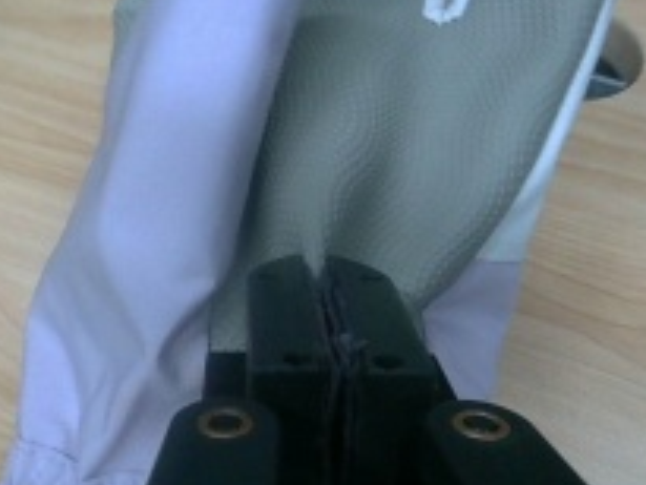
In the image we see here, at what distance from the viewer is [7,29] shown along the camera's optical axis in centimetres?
27.4

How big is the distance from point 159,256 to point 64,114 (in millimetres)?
159

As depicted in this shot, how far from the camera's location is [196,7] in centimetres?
11.2

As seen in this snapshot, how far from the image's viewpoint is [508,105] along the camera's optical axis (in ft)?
0.423

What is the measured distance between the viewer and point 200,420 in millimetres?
71

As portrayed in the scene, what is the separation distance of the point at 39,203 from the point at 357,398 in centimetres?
18.3

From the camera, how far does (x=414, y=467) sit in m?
0.079

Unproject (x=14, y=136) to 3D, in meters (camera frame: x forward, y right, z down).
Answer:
(0.243, -0.113, -0.039)

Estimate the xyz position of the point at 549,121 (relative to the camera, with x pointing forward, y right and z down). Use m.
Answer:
(0.129, 0.040, -0.021)

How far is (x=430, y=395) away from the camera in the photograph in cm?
7.9

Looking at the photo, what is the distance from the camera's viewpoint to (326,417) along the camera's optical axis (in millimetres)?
81

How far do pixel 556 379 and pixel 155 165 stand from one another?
0.447 feet

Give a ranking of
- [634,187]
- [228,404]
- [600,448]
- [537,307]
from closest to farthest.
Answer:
1. [228,404]
2. [600,448]
3. [537,307]
4. [634,187]

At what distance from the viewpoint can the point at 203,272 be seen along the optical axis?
0.116 metres

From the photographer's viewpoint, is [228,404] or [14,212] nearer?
[228,404]

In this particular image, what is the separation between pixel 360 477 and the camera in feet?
0.263

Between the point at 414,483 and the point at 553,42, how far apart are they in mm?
88

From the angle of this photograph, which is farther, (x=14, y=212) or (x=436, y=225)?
(x=14, y=212)

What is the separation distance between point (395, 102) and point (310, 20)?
0.081 ft

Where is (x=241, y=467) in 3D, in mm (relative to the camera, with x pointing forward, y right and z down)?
(64, -8, 22)

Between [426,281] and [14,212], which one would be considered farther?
[14,212]

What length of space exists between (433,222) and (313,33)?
4.2 centimetres

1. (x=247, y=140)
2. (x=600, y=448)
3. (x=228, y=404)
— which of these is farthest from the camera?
(x=600, y=448)
